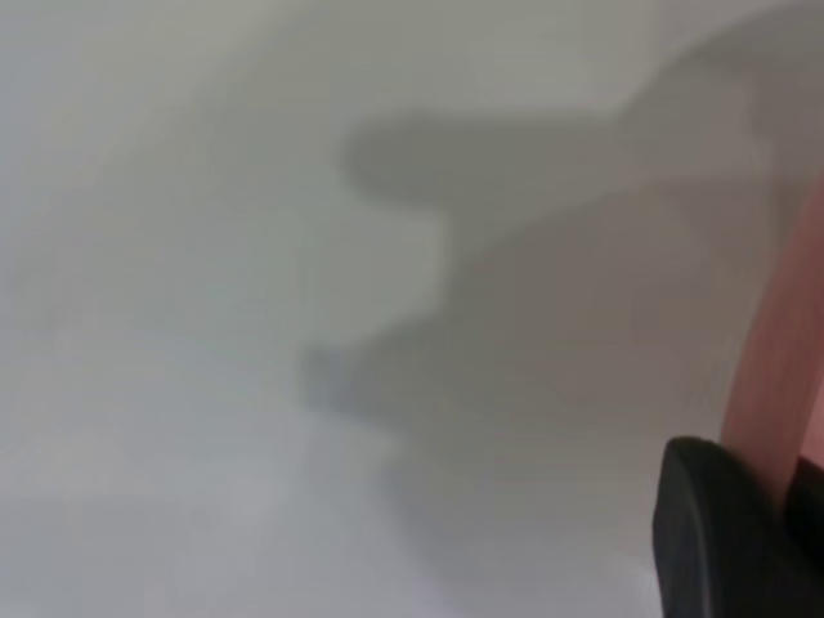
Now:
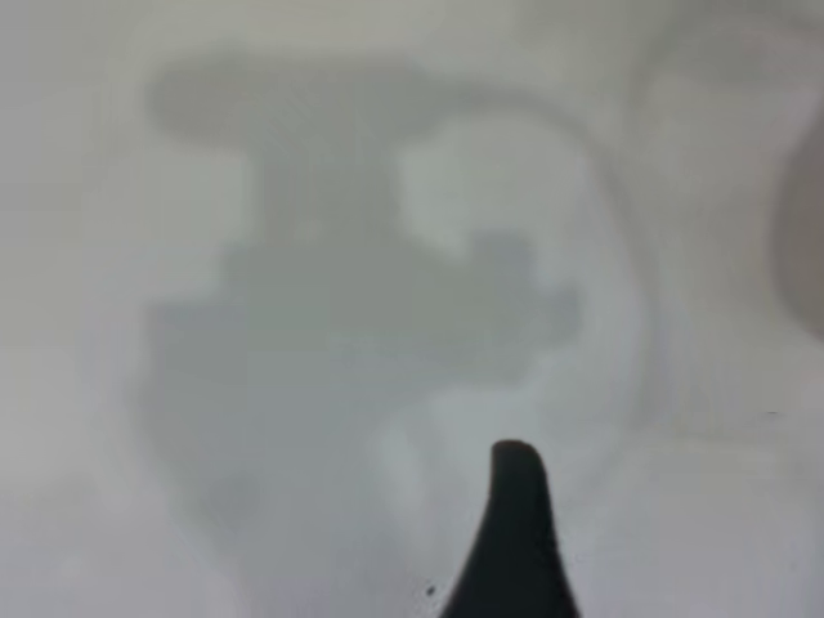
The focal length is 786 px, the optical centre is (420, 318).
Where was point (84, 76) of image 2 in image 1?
[412, 170]
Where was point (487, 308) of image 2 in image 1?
out of view
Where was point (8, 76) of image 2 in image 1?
[345, 177]
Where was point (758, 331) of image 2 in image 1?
out of view
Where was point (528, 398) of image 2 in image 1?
out of view
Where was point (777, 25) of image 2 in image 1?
out of view
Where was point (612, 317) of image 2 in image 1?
out of view
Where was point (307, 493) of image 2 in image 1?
[634, 575]
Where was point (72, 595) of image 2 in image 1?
out of view
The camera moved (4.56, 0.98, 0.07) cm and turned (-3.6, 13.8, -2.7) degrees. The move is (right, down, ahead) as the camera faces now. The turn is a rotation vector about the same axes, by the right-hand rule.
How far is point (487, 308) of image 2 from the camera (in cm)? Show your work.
Match in image 1: out of view, so can't triangulate
Depth ≈ 30.2 cm
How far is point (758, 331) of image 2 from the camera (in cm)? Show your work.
Match in image 1: out of view, so can't triangulate
Depth ≈ 32.0 cm
